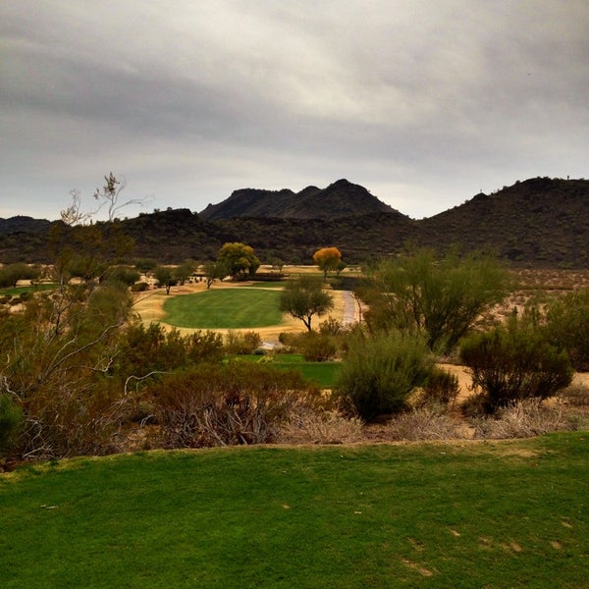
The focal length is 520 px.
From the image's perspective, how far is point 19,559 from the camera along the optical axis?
486 centimetres

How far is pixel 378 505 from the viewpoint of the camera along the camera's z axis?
6.07 metres

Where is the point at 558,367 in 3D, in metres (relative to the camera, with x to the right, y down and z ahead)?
(6.64, 1.84, 13.09)

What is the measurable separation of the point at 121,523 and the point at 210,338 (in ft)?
38.9

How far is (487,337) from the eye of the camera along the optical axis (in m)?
13.9

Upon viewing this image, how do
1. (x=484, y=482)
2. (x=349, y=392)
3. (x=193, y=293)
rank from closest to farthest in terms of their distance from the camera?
(x=484, y=482), (x=349, y=392), (x=193, y=293)

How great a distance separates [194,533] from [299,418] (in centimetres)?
531

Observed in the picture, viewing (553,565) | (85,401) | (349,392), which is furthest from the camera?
(349,392)

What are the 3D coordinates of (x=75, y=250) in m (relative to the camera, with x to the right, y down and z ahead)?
(-4.07, -0.81, 9.63)

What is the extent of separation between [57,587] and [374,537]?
117 inches

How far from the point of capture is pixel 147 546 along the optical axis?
509 centimetres

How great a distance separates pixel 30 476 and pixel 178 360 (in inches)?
342

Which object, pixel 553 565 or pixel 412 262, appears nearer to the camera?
pixel 553 565

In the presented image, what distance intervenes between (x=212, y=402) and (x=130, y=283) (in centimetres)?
6239

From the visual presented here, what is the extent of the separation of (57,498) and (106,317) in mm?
6037

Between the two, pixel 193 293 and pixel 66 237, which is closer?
pixel 66 237

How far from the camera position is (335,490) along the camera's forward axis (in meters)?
6.49

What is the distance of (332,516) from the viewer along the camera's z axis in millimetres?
5750

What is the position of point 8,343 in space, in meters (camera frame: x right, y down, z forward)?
(-6.15, 1.05, 11.17)

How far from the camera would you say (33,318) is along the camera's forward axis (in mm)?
12750

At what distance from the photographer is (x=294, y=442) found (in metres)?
9.72

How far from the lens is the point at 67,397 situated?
8.98 metres

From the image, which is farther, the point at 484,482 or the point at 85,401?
the point at 85,401
